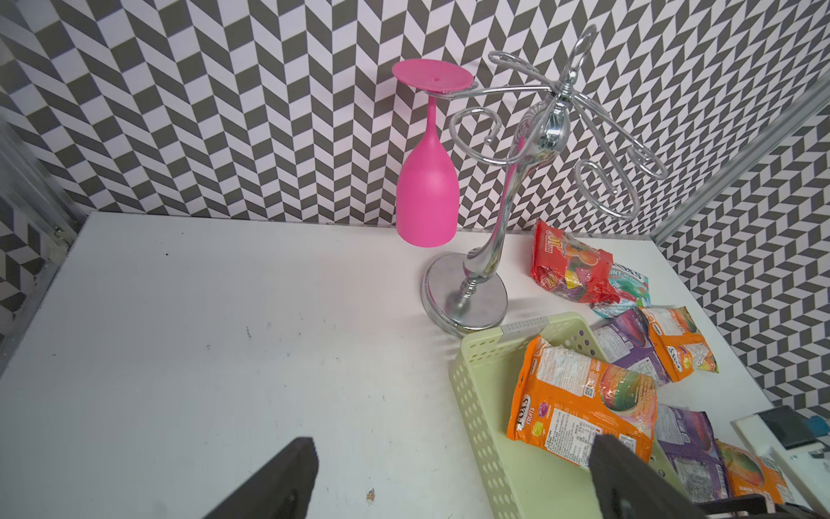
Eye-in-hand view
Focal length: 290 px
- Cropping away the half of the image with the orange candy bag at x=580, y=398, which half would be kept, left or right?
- left
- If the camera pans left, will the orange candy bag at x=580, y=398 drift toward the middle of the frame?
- no
